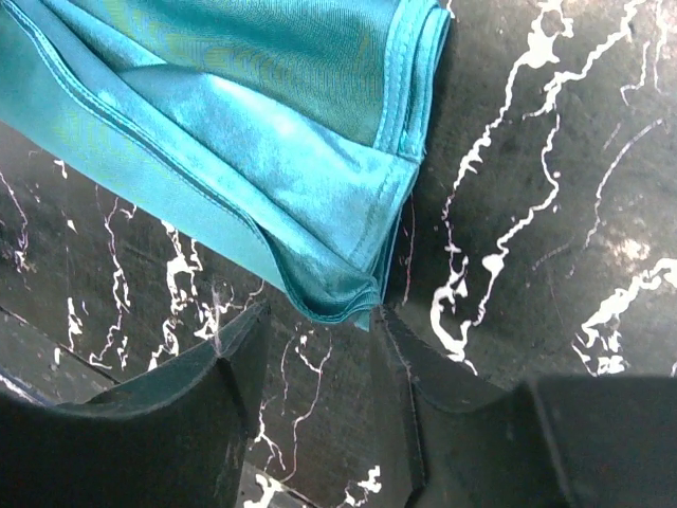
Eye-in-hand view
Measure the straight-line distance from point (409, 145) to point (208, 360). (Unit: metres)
roughly 0.091 metres

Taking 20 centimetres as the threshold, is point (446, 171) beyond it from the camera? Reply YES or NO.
NO

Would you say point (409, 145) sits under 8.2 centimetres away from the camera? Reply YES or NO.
NO

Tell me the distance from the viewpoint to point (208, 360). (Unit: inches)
3.7 inches, roughly.

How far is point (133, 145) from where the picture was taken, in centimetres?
It's 17.9 centimetres away.

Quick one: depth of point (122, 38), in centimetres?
Its depth is about 17.7 centimetres.

